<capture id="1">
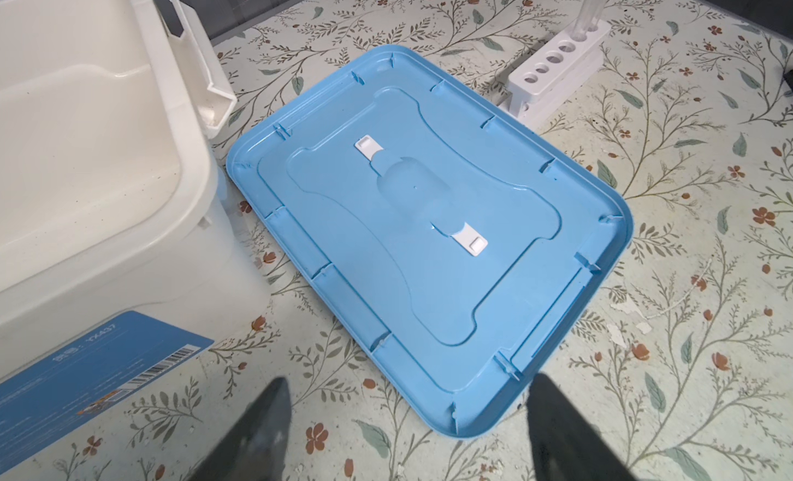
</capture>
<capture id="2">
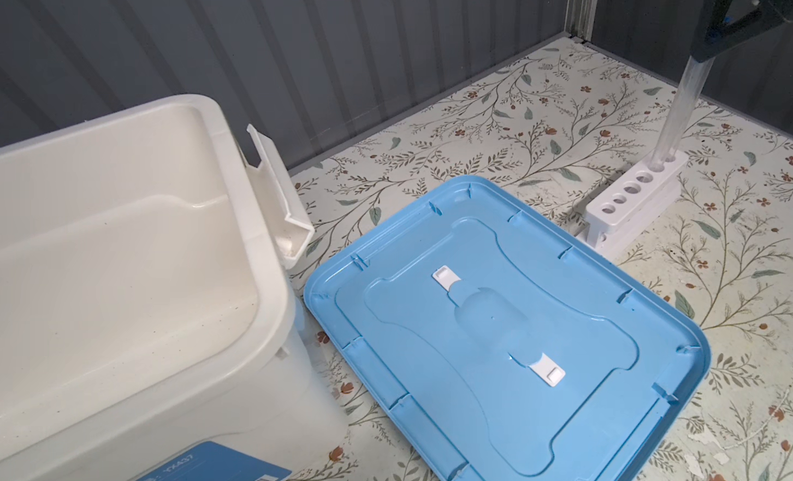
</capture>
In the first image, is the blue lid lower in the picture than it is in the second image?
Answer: No
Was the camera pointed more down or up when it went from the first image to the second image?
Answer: Up
